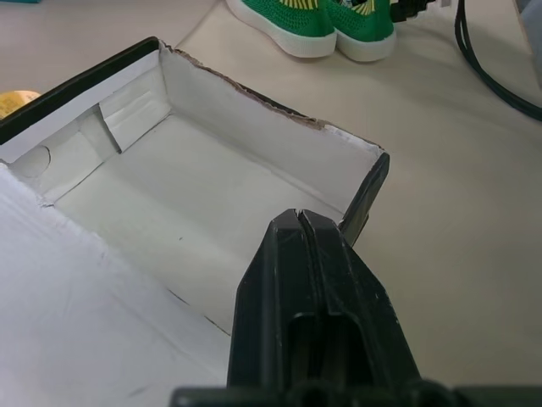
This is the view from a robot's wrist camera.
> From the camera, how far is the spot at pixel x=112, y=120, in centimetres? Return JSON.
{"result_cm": 15.3}
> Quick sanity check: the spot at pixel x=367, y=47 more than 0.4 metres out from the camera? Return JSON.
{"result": false}
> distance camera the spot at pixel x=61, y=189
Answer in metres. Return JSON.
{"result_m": 0.154}
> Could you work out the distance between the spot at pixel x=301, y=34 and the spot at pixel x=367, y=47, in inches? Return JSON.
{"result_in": 2.2}
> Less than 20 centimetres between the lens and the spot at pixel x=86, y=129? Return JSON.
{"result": true}
